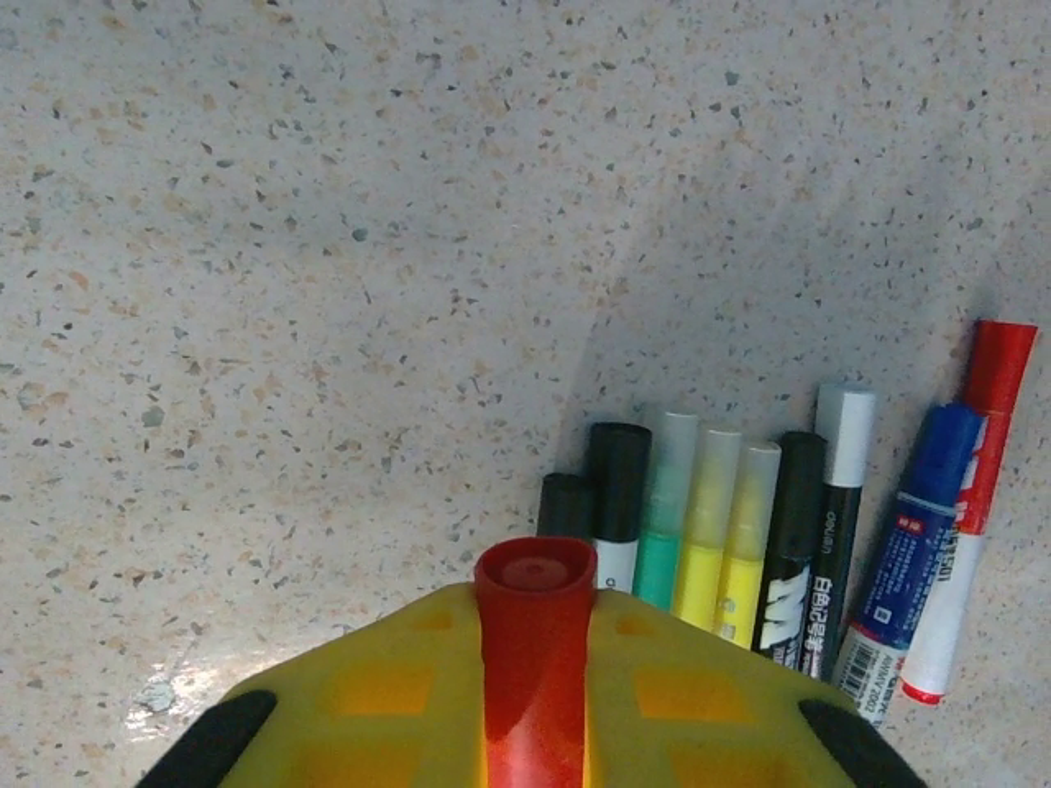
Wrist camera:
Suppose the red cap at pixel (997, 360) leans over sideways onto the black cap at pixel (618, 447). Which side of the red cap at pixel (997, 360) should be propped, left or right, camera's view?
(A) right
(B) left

(B) left

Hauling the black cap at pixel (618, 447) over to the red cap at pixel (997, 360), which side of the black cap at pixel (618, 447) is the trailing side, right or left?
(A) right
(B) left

(B) left

